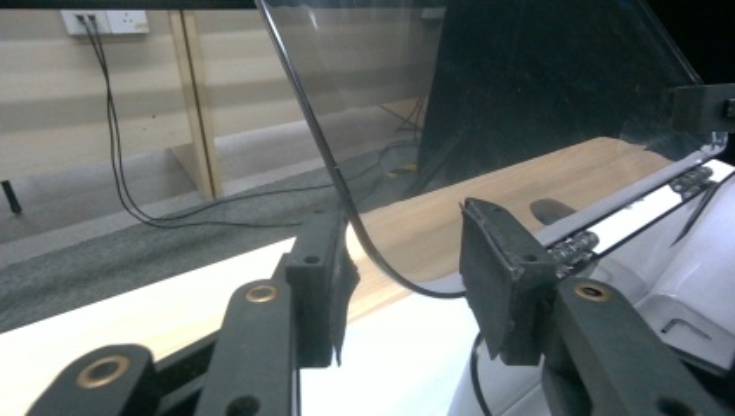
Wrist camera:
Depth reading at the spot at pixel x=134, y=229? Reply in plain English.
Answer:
As far as I can tell, the spot at pixel x=134, y=229 is 1.232 metres from the camera.
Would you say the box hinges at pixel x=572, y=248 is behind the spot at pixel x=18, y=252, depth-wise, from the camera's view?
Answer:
No.
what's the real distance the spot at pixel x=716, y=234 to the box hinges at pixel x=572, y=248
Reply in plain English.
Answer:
The spot at pixel x=716, y=234 and the box hinges at pixel x=572, y=248 are 0.170 metres apart.
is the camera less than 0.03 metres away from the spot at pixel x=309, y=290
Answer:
No.
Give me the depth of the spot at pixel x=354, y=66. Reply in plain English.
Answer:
From the lens, the spot at pixel x=354, y=66 is about 0.141 metres away.
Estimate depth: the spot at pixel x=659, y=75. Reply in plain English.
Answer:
Along the camera's viewing axis, the spot at pixel x=659, y=75 is 0.209 metres out.
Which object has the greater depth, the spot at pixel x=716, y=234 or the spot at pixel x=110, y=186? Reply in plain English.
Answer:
Between the spot at pixel x=110, y=186 and the spot at pixel x=716, y=234, the one that lies farther from the camera is the spot at pixel x=110, y=186.
